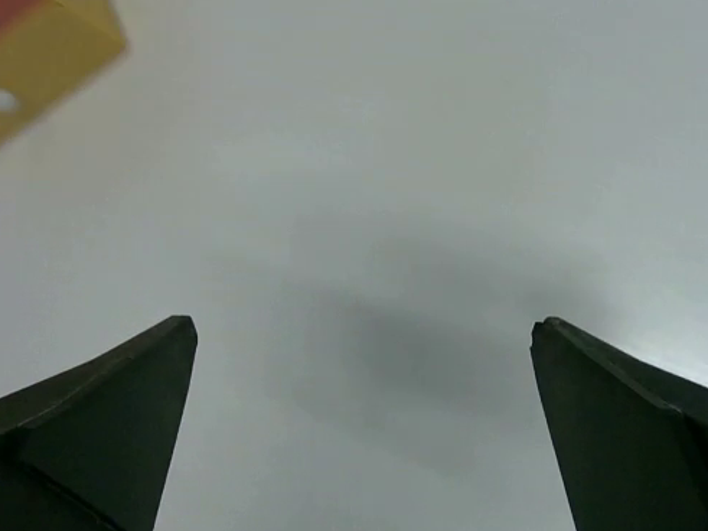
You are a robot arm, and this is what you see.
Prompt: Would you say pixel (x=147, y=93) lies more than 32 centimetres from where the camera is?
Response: yes

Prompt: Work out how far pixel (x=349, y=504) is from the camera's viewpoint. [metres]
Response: about 0.336 metres

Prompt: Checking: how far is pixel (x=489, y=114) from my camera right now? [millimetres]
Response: about 326 millimetres

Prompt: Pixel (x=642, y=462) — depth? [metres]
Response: about 0.091 metres

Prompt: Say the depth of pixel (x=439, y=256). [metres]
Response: about 0.330 metres

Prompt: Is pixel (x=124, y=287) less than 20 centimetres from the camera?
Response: no

